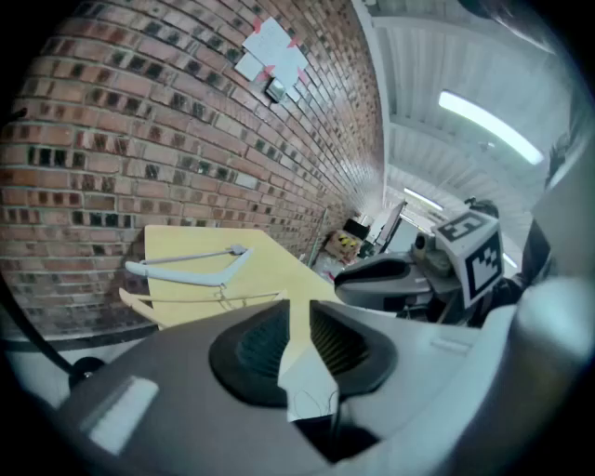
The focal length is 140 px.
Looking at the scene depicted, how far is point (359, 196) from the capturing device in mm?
2080

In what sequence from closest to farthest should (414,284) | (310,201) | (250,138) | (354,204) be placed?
(414,284) → (250,138) → (310,201) → (354,204)

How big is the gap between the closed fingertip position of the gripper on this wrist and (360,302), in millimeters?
64

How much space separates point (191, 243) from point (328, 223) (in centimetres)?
144.7

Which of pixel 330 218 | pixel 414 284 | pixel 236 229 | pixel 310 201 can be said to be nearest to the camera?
pixel 414 284

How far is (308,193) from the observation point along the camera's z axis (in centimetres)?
103.2

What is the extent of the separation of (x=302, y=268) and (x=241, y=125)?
26.27 inches

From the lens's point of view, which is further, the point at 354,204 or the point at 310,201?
the point at 354,204

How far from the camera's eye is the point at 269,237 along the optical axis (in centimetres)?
79.8

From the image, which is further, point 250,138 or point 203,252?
point 250,138

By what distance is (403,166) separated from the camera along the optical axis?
2.405 meters

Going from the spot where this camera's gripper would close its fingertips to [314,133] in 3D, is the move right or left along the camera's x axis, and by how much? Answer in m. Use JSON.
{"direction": "right", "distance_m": 0.094}

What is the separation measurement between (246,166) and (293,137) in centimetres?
30.6

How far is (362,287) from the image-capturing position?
0.132 meters

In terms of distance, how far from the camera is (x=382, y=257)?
181 mm

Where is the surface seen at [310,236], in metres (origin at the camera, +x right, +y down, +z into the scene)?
(0.126, 0.016, 1.451)

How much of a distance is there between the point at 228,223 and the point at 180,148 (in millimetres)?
391

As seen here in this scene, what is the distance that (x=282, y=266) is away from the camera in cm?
58.3

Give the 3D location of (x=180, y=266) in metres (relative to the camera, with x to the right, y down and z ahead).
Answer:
(-0.323, 0.087, 0.317)

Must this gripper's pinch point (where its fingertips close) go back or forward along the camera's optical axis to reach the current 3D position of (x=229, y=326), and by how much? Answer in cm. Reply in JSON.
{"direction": "back", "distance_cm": 4.8}

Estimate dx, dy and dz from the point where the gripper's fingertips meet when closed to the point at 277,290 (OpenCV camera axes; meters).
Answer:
(-0.074, 0.126, 0.322)

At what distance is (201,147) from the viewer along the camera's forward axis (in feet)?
1.277

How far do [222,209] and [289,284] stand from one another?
1.445 ft

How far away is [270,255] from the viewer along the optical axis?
62.1 cm

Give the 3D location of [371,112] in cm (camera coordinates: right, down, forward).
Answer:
(74.7, -124.5, 106.1)

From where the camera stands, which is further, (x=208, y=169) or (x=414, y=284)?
(x=208, y=169)

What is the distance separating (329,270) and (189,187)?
1738mm
